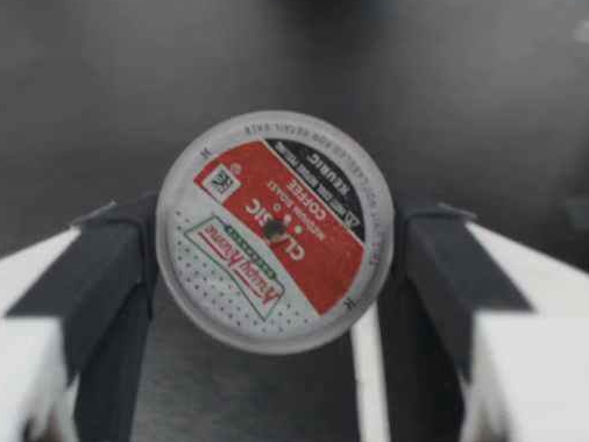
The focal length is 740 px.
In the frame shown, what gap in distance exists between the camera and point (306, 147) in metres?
0.118

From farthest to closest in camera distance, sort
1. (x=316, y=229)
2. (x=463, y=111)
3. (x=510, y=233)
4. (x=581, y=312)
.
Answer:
(x=463, y=111), (x=510, y=233), (x=316, y=229), (x=581, y=312)

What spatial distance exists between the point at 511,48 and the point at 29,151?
0.285m

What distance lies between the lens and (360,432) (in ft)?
0.960

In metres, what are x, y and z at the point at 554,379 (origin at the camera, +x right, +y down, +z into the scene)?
(0.021, 0.013, 0.062)

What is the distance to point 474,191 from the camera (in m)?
0.367

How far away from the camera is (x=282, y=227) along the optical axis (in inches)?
4.61

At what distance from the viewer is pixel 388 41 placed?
0.451m

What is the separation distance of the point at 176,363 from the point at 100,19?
285 millimetres

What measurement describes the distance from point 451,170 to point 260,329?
0.910 ft

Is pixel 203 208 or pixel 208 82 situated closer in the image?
pixel 203 208

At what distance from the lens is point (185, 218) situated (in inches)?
4.66

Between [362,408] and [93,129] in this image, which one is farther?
[93,129]

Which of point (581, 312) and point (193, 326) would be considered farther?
point (193, 326)

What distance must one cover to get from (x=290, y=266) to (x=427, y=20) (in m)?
0.377

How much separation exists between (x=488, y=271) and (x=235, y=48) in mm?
403

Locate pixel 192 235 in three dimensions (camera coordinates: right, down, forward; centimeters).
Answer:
(-1.6, 0.2, 11.8)

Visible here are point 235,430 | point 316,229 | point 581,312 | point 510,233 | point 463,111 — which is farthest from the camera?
point 463,111

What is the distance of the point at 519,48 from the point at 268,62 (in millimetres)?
147

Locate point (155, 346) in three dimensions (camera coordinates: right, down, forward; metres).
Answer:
(-0.062, 0.056, 0.328)

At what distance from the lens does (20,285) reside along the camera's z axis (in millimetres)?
78

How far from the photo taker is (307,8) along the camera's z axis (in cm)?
48.4

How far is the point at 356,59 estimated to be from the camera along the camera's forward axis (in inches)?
17.48
